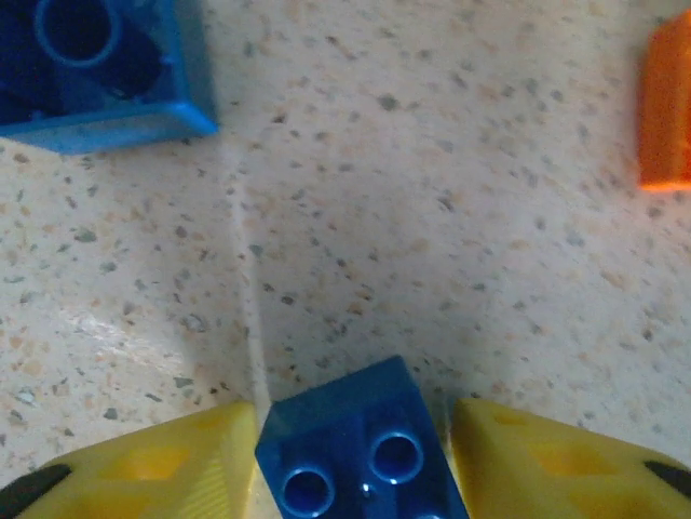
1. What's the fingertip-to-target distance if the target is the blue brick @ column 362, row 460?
0.8 in
